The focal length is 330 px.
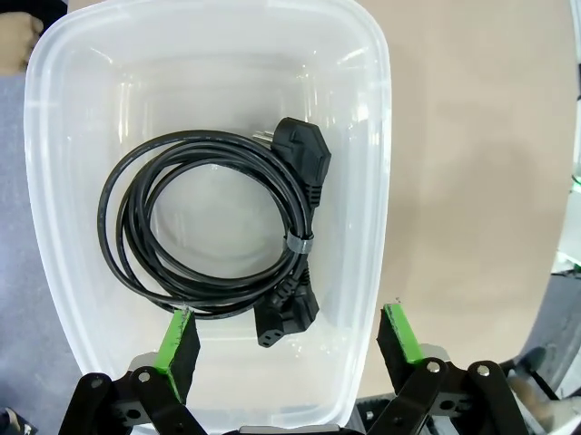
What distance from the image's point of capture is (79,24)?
0.13 m

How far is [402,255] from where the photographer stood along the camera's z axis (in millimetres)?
330

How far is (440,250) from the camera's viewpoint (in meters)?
0.34

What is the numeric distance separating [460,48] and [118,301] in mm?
410

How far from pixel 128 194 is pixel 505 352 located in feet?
1.82

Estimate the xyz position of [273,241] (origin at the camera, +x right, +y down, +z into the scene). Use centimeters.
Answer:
(-1.5, 1.7, 29.4)

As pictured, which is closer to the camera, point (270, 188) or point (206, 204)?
point (270, 188)

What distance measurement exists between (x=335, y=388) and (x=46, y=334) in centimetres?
143.7

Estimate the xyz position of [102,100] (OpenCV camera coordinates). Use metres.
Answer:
(-0.147, -0.096, 0.216)

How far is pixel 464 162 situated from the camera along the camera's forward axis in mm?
305

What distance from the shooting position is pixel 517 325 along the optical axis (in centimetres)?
40.2

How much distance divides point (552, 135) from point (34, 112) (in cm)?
51.0

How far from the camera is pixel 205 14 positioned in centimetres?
15.0

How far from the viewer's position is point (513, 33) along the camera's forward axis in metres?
0.26

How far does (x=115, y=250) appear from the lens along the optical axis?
0.26 meters

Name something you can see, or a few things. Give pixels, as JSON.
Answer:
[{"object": "clear plastic tub", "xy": [385, 181]}]

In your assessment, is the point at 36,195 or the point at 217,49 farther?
the point at 217,49

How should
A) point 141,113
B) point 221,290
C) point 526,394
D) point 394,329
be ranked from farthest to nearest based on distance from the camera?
point 526,394, point 221,290, point 141,113, point 394,329
